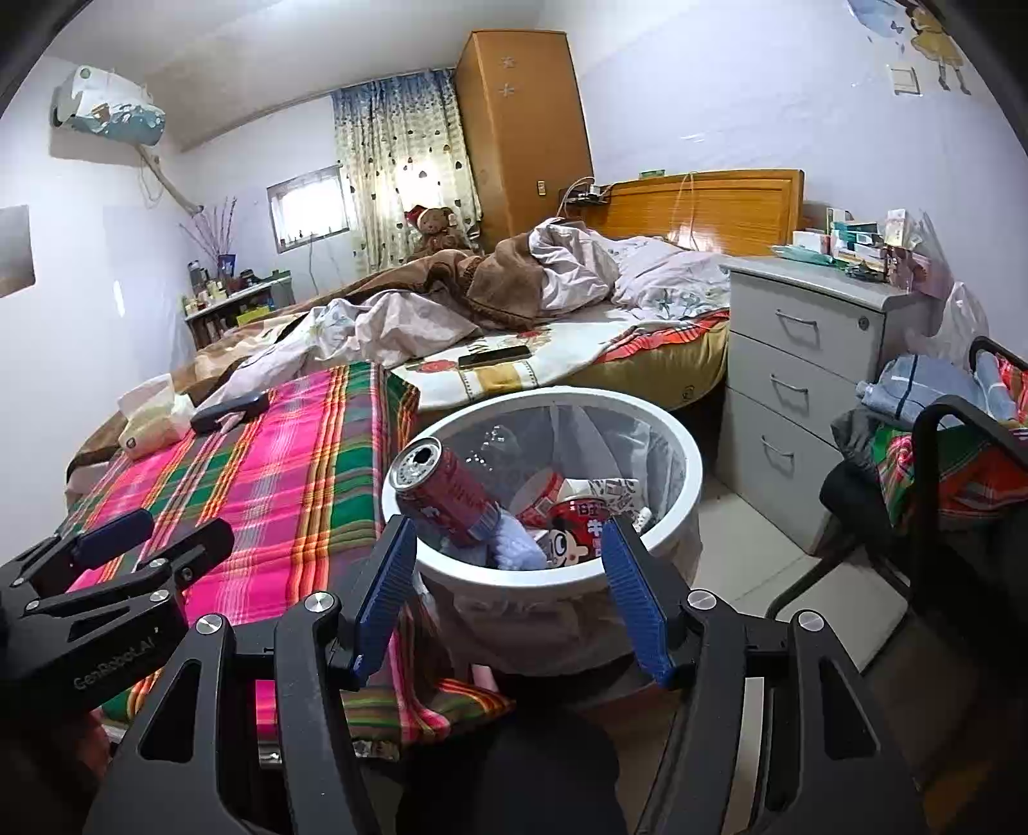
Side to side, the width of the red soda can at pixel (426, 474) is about 4.4 cm.
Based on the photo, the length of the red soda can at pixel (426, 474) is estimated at 9.2 cm.
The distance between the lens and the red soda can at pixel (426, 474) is 26.0 cm.
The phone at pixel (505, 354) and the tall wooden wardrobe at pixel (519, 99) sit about 180.2 cm from each other.
